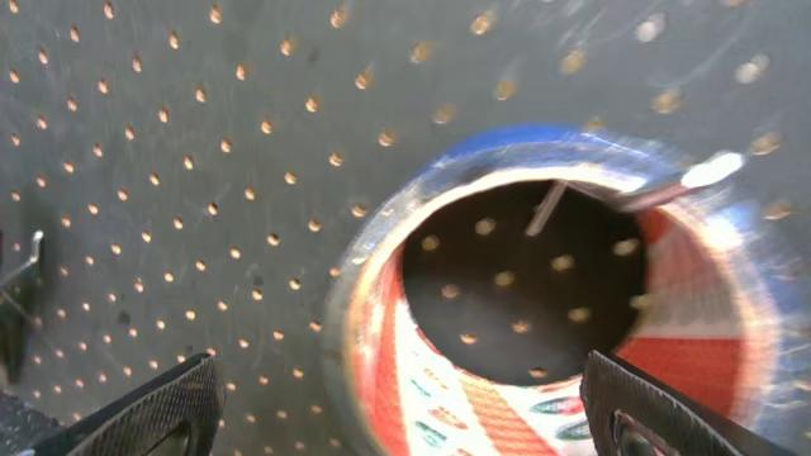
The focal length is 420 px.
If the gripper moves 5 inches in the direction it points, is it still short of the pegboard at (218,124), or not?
Nope.
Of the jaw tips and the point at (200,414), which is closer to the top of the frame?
The jaw tips are closer to the top edge than the point at (200,414).
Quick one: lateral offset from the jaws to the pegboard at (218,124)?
Estimate: 6.7 centimeters to the left.
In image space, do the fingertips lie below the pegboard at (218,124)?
Yep.
